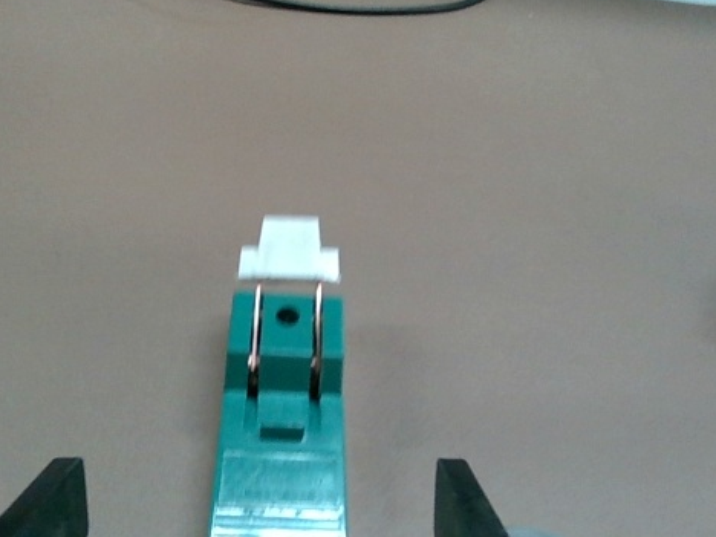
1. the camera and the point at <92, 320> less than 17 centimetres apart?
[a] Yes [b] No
[b] No
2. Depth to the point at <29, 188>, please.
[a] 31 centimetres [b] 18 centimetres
[a] 31 centimetres
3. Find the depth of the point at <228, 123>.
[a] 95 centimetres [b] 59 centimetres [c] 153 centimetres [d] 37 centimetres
[d] 37 centimetres
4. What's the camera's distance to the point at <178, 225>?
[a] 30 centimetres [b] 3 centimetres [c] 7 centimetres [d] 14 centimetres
[a] 30 centimetres
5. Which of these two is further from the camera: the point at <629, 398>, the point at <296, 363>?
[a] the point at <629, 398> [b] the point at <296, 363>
[a] the point at <629, 398>
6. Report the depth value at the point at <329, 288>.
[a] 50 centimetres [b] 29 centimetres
[b] 29 centimetres
